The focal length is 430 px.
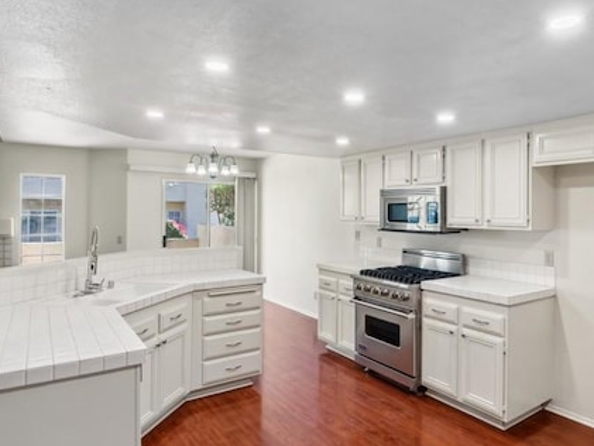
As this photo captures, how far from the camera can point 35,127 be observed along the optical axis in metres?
5.37

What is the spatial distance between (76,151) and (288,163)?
3.23 m

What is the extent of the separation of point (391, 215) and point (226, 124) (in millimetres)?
1881

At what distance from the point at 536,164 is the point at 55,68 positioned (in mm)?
3139

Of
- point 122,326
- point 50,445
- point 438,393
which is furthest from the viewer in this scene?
point 438,393

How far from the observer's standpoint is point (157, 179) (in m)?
7.19

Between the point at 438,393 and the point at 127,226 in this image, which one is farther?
the point at 127,226

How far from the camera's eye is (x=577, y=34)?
1562 mm

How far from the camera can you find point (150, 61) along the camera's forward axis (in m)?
2.15

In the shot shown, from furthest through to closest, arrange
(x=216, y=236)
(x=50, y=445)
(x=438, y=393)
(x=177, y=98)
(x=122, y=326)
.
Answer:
(x=216, y=236) → (x=438, y=393) → (x=177, y=98) → (x=122, y=326) → (x=50, y=445)

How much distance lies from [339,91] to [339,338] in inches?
116

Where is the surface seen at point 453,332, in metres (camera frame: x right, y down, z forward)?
(1.24, 0.86, 3.31)

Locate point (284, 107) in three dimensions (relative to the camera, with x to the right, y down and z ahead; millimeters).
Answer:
(-74, -772, 2928)

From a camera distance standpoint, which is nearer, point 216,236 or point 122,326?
point 122,326

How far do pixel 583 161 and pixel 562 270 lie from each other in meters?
0.87

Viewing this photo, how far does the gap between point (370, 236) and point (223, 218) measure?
3498 millimetres

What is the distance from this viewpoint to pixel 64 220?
7.09 m

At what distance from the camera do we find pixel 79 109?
323cm

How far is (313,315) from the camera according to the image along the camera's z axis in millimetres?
6300

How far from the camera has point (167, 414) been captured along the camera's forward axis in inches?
133

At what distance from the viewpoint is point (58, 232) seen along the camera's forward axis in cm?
710

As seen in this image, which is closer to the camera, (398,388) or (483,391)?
(483,391)

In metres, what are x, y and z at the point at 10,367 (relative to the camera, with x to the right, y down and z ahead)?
(-0.93, 0.47, 1.55)
